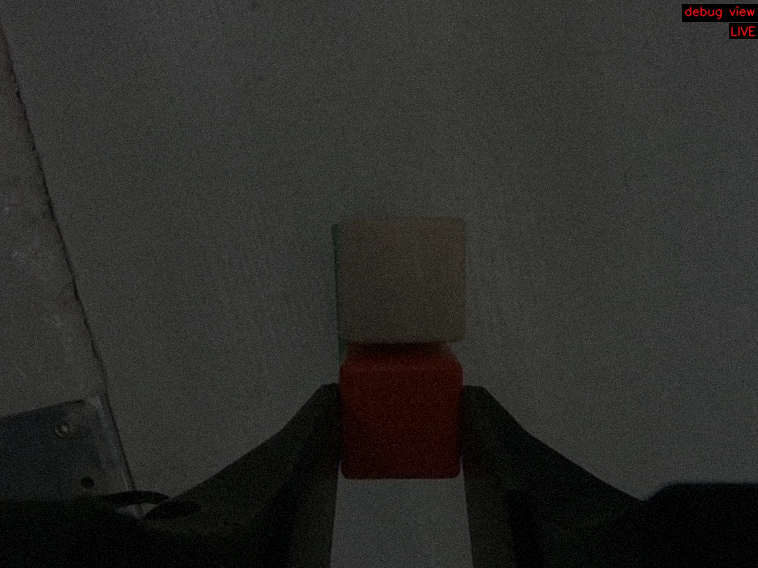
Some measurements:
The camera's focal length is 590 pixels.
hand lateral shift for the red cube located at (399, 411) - Left 1 millimeter.
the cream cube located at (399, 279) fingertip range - 28 millimeters.
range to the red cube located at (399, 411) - 132 millimeters.
